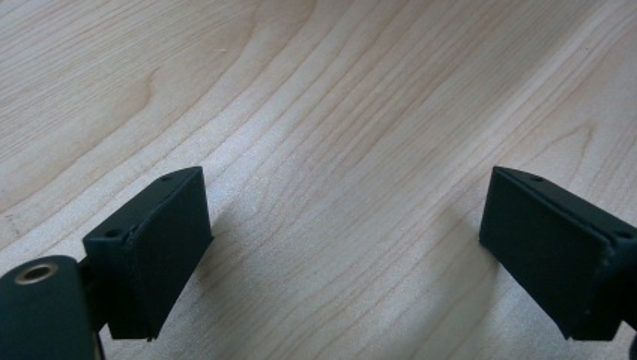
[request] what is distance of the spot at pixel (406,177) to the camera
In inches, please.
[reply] Roughly 4.3 inches.
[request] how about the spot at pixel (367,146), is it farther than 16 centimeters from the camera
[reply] no
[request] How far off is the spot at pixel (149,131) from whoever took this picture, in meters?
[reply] Around 0.118 meters.
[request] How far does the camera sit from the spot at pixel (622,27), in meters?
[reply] It's about 0.141 meters away.
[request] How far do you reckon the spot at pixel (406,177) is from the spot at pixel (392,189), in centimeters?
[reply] 0.7 centimeters or so.
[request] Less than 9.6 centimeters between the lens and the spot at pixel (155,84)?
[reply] no
